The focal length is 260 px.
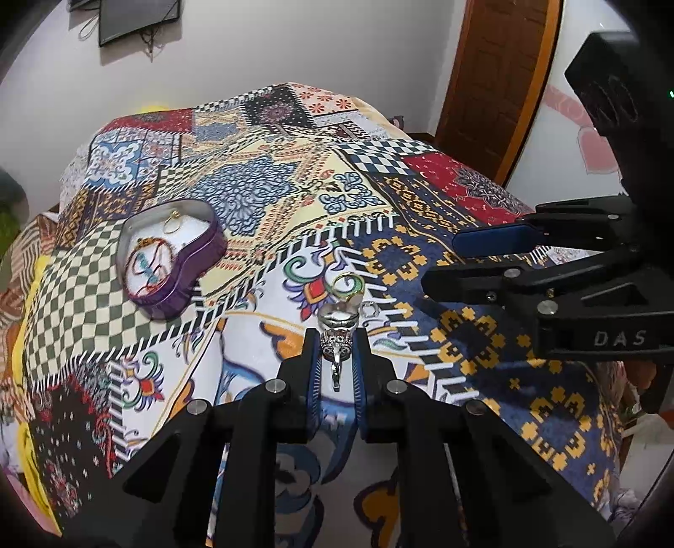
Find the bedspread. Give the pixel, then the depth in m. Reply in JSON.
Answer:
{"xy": [484, 337], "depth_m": 0.122}

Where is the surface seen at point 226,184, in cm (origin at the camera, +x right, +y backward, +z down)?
(-11.7, -24.5, -9.2)

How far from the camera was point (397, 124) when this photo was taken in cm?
142.0

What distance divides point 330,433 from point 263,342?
57 millimetres

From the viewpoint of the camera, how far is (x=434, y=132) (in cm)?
193.6

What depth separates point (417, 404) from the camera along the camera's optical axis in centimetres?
6.9

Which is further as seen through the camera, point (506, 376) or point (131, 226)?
point (131, 226)

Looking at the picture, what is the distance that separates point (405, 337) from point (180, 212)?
0.21 meters

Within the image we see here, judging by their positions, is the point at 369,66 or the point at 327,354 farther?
the point at 369,66

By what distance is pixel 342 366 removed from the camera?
0.12m

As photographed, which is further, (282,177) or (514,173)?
(514,173)

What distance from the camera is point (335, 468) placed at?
0.08 meters

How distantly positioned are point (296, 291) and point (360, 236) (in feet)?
0.21

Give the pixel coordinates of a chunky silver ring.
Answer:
(337, 344)

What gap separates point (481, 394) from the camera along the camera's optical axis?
0.324 ft

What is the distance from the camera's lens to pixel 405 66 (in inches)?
53.93

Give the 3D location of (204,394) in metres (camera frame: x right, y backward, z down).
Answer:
(-0.080, -0.128, 0.074)

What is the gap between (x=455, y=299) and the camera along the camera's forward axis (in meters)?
0.11

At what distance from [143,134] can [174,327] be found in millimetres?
487
